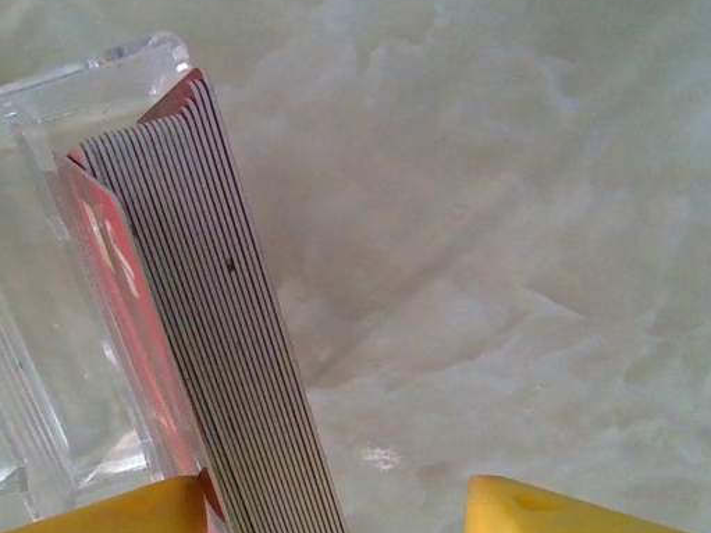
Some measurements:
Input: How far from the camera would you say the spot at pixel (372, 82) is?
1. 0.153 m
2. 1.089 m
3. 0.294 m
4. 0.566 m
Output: 1
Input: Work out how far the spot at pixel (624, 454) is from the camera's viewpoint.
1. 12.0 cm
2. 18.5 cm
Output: 2
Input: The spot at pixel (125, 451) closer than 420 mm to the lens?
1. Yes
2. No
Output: 1
